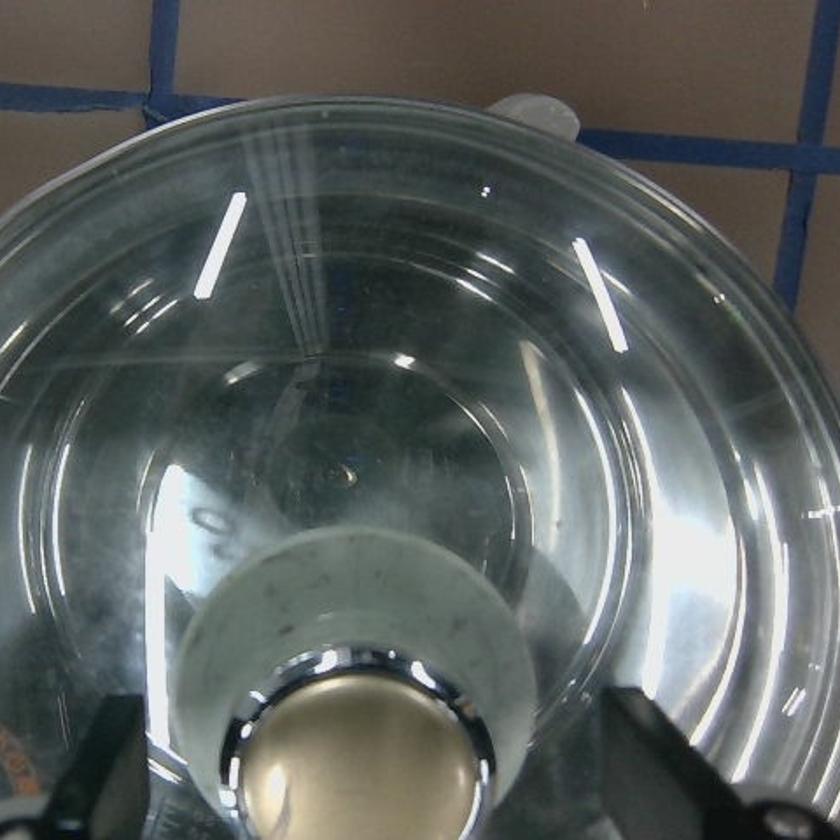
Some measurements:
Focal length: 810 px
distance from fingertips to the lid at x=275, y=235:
4.5 inches.
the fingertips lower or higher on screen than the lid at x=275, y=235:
Lower.
